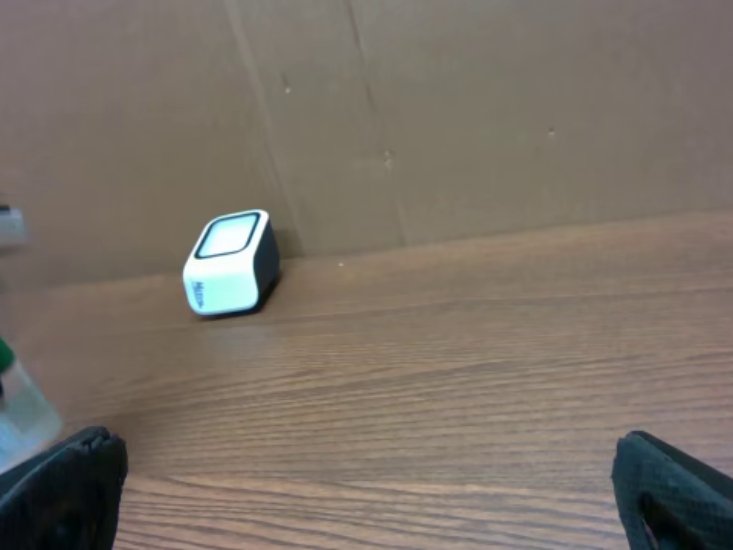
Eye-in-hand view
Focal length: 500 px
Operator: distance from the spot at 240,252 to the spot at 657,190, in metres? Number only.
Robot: 0.486
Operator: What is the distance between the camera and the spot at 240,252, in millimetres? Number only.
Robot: 580
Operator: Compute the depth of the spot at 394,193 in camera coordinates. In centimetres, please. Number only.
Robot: 63.7
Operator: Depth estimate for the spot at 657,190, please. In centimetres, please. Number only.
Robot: 55.7
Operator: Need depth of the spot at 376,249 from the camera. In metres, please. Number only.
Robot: 0.680
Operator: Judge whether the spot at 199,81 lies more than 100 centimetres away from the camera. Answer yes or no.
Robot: No
